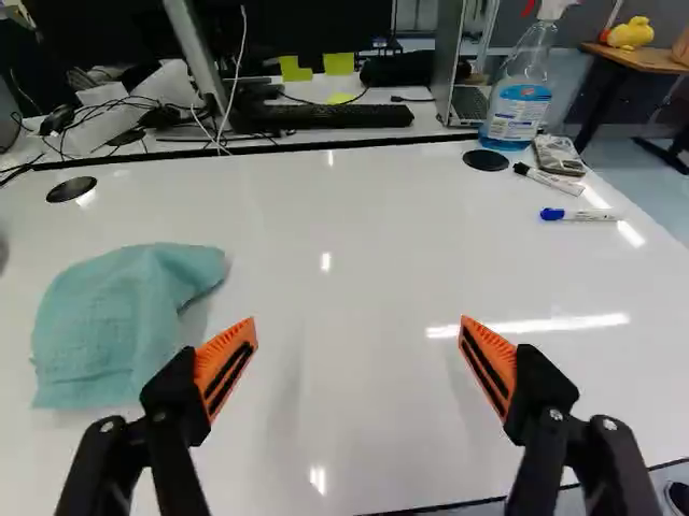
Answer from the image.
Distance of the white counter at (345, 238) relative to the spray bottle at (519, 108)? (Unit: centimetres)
43.2cm

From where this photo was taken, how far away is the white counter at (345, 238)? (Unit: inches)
14.6in

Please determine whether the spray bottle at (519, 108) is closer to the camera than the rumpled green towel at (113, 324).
nope

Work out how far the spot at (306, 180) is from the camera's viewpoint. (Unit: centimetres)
48.0cm

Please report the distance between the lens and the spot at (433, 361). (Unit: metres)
0.248m

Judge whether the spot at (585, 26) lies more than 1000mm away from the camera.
yep

